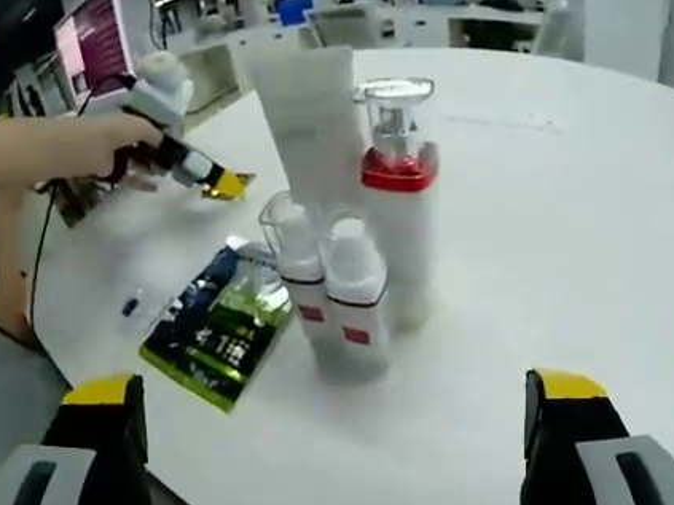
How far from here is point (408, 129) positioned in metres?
0.153

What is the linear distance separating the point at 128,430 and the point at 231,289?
23.7 centimetres

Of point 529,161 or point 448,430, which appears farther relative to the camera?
point 529,161

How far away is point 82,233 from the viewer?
44.9cm

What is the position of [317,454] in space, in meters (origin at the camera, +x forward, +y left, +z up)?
(0.186, 0.012, -0.128)

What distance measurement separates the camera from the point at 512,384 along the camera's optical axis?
0.635 ft

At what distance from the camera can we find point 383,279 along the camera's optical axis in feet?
0.559

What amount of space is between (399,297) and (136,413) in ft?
0.573

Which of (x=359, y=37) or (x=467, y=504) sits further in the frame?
(x=359, y=37)

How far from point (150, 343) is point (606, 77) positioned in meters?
1.133

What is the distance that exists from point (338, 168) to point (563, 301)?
8.11 inches

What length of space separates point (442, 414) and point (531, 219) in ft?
0.712

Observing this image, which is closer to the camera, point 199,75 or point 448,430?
point 448,430

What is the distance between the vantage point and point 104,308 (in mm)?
313

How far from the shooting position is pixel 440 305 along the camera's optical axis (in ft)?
0.831

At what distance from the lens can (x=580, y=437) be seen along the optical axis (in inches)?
2.32

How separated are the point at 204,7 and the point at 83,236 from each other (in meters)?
5.545

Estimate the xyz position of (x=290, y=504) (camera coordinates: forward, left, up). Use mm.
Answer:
(163, 27, -155)

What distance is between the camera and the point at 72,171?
9.52 inches

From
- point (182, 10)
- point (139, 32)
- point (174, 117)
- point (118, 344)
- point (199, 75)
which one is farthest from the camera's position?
point (182, 10)

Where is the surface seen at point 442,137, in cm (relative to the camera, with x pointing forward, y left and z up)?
(45.0, -15.2, 16.3)

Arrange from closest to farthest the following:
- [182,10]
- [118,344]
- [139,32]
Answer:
[118,344], [139,32], [182,10]

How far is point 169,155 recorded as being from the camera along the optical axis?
1.053 feet
